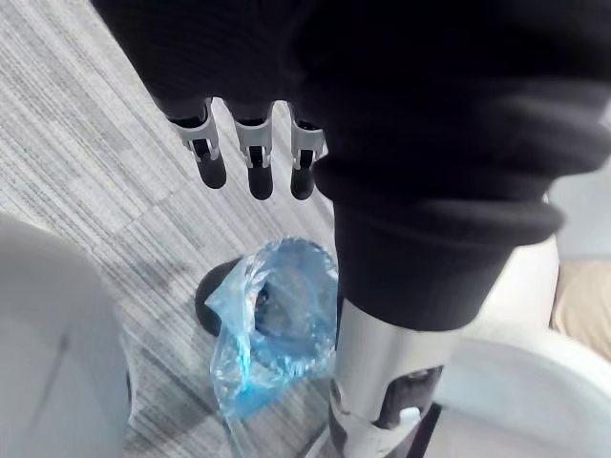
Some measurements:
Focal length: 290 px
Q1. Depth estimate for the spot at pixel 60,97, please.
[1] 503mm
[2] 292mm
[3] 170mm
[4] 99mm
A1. 1

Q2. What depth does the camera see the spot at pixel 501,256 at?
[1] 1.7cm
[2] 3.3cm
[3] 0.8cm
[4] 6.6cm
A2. 4

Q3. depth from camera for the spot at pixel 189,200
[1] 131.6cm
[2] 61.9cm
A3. 2

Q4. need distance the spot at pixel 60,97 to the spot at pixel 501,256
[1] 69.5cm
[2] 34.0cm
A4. 1

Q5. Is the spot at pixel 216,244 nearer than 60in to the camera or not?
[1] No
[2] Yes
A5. 2

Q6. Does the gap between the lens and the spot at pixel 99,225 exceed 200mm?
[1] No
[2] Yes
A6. 2

